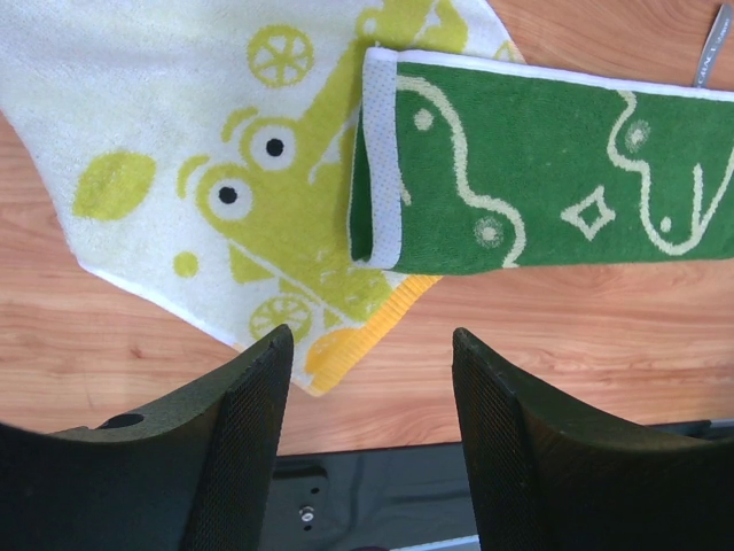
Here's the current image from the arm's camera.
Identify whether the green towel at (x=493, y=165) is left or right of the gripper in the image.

Right.

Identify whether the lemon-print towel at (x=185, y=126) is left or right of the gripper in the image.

Left.

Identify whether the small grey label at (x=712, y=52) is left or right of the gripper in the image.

Right.

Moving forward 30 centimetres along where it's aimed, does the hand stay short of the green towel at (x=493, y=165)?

No.

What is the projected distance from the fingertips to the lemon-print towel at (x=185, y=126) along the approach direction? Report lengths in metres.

About 0.113 metres.

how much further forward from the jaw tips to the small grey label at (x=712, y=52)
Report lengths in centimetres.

About 22.1 centimetres.

